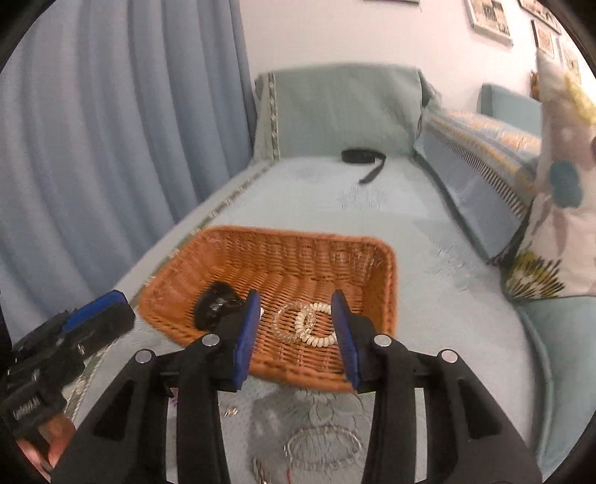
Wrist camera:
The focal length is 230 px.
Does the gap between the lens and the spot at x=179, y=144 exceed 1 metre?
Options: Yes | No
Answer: No
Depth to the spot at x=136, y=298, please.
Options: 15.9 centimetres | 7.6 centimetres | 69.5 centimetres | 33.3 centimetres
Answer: 33.3 centimetres
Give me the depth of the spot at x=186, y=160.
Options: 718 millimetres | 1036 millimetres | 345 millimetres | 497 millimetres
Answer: 718 millimetres
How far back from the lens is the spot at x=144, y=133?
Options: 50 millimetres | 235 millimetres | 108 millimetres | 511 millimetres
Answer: 511 millimetres
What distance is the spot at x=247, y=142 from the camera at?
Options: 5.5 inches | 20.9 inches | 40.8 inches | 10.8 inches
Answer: 40.8 inches
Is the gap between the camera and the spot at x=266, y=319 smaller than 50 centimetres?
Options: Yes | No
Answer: Yes
